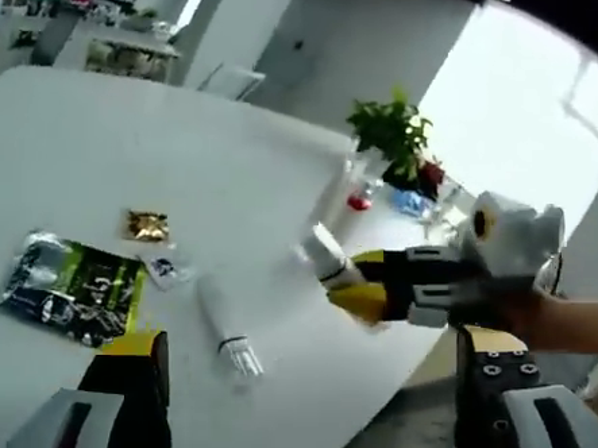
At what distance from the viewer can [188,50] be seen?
224.4 cm

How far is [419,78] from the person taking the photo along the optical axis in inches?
85.91

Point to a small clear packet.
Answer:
[165,271]

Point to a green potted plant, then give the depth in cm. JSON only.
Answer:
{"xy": [394, 138], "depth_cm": 99.6}

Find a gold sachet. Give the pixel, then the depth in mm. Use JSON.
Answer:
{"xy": [147, 224], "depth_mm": 344}

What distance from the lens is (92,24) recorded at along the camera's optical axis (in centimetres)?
173.8

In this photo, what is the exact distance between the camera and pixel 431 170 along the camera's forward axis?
4.824ft

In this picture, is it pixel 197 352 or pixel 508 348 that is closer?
pixel 508 348

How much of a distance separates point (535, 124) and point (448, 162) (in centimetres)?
87.1

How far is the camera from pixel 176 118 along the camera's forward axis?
69.7 centimetres

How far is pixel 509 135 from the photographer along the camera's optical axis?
5.800 feet

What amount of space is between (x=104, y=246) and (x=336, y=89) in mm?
2852

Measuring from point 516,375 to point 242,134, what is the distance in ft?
2.862

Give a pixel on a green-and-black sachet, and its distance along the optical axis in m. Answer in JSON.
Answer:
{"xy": [70, 290], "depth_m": 0.209}

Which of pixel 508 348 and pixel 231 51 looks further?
pixel 231 51

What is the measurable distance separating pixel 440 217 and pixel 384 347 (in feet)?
2.726

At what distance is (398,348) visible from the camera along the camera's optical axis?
37.9 centimetres

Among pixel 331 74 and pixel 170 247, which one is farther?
pixel 331 74

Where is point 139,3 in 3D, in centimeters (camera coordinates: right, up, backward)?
(-302.7, 406.9, -349.3)

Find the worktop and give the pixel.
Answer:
[19, 149]

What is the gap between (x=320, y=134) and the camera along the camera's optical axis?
56.87 inches

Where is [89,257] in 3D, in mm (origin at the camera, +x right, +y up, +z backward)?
(-231, -39, -252)
